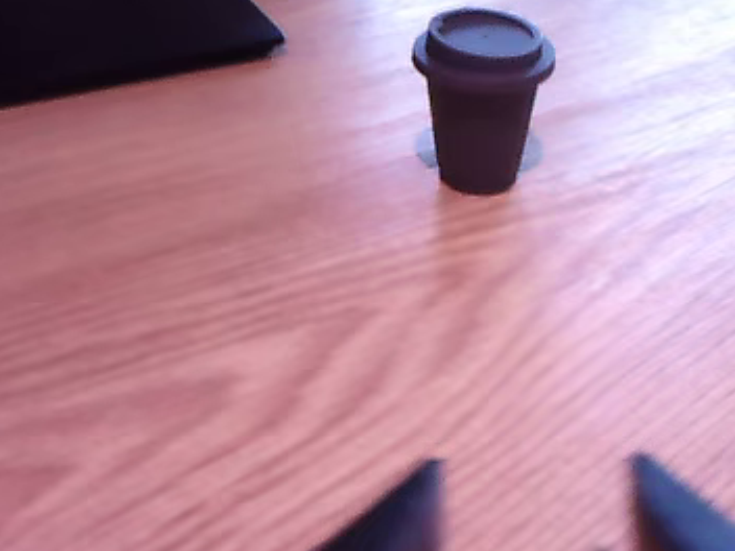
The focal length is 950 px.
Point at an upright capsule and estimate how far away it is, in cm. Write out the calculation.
Pixel: (483, 101)
Endpoints: (442, 179), (499, 11)
Apparent size = √((499 - 442)² + (179 - 11)²) = 177 px
Physical size ≈ 4.7 cm
Distance = focal length × physical size / apparent size = 950 × 4.7 / 177 = 25.2 cm
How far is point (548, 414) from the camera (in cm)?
19.1
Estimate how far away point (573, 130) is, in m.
0.290
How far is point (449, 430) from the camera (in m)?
0.186
